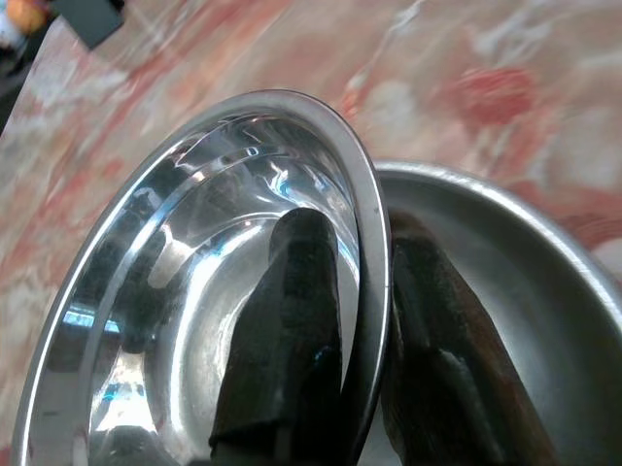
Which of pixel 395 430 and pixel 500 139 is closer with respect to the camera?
pixel 395 430

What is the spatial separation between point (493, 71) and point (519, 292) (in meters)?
0.126

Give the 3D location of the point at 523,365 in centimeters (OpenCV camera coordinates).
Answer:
(6.3, 4.0, 11.6)

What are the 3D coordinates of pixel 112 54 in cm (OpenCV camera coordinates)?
(-26.3, -23.1, 51.8)

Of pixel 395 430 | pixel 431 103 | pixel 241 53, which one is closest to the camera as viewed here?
pixel 395 430

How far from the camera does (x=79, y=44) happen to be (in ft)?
2.052

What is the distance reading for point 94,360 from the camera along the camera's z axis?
16.1cm

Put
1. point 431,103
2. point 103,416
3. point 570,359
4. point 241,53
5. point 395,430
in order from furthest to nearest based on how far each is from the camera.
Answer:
point 241,53, point 431,103, point 103,416, point 570,359, point 395,430

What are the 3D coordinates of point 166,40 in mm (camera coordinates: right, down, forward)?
(-165, -217, 448)

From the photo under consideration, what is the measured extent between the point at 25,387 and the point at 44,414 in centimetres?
1.3

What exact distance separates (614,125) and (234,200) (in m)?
0.155

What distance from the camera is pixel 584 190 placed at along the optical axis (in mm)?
145

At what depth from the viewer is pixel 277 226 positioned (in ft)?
0.279

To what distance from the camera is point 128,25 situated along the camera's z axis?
546 millimetres

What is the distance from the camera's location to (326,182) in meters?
0.118

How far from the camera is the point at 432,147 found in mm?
192

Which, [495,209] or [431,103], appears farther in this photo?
[431,103]

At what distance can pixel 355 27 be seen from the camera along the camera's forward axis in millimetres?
275

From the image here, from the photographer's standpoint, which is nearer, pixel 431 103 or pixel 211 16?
pixel 431 103

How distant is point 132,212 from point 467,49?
193mm

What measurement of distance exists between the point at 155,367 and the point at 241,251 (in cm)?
6.0

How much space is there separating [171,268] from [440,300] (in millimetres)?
141

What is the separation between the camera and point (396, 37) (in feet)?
0.814
